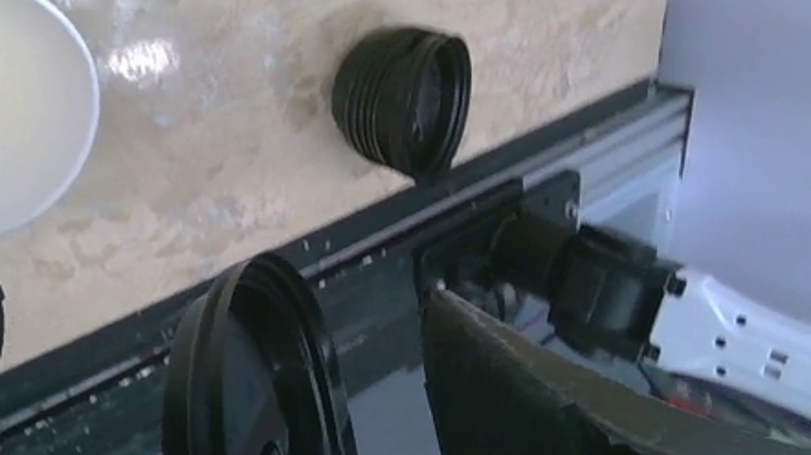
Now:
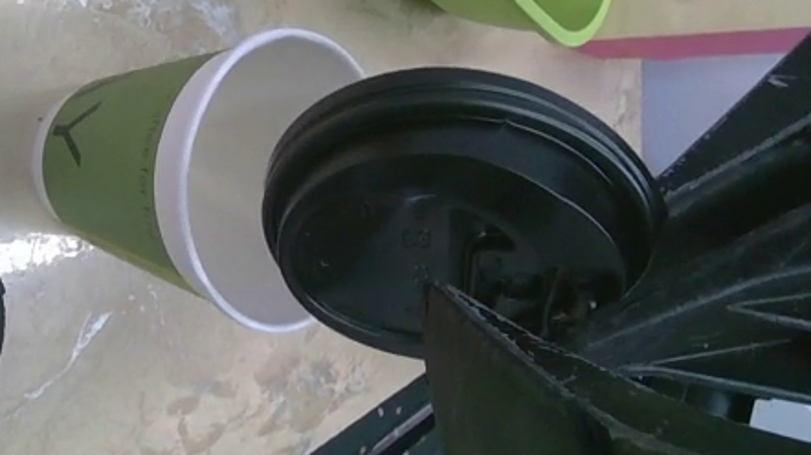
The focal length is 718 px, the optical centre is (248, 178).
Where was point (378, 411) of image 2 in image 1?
[303, 244]
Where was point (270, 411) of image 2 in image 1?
[168, 237]
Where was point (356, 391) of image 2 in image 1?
[267, 226]
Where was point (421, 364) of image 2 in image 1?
[344, 206]
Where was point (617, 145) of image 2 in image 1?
moved
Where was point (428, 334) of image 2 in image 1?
on the gripper
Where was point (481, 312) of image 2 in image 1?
on the gripper
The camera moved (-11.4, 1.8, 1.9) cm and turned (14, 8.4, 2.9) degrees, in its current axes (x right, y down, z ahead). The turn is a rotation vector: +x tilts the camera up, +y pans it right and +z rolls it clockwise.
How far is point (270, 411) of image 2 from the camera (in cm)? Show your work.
Match in image 1: (168, 237)
Lens distortion: small
Without the rotation = (168, 237) rotated by (-14, -8.4, -2.9) degrees = (59, 433)
Shift in x = 59 - 270 = -211 px
Pixels from centre = 59 - 248 = -189 px
Depth = (focal length * move right - pixels from centre * move ahead) / shift = (718 * (-11.4) - (-189) * 1.9) / (-211) = (-8185.2 - (-359.1)) / (-211) = -7826.1 / (-211) = 37.1 cm
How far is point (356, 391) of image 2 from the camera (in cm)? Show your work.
Match in image 1: (267, 226)
Lens distortion: small
Without the rotation = (267, 226) rotated by (-14, -8.4, -2.9) degrees = (166, 412)
Shift in x = 166 - 356 = -190 px
Pixels from centre = 166 - 248 = -82 px
Depth = (focal length * move right - pixels from centre * move ahead) / shift = (718 * (-11.4) - (-82) * 1.9) / (-190) = (-8185.2 - (-155.8)) / (-190) = -8029.4 / (-190) = 42.3 cm
